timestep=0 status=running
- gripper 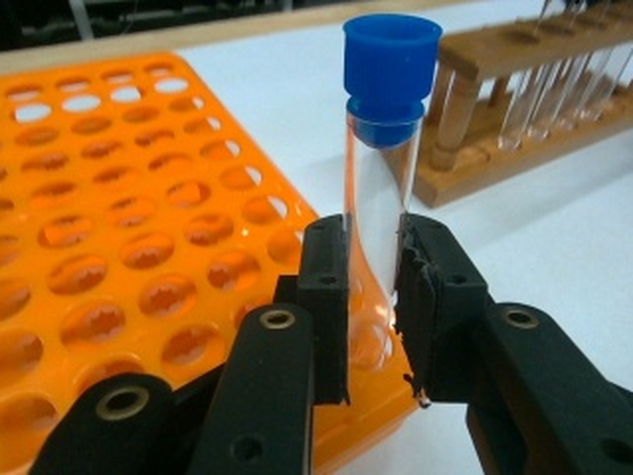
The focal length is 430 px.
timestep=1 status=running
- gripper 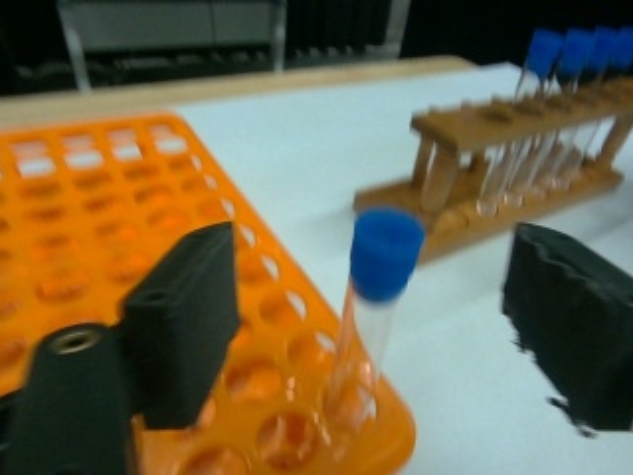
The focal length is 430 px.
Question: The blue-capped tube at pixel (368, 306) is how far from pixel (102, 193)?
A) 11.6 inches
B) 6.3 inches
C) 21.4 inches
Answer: B

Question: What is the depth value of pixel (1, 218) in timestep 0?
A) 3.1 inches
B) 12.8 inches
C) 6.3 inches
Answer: C

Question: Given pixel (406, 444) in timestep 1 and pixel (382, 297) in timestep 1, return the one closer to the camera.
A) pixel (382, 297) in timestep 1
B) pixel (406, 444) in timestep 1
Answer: A

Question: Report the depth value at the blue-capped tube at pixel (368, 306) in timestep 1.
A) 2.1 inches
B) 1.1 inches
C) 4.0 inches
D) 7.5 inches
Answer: C

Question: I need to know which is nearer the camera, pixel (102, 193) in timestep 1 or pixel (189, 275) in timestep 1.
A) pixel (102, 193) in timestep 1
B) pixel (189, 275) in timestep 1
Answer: B

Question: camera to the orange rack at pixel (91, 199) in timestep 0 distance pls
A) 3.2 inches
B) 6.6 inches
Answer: B

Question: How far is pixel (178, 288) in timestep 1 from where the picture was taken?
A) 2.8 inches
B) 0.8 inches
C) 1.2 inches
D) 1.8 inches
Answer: A

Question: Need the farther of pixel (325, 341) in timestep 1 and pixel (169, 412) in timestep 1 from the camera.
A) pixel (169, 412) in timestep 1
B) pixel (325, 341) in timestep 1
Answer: B

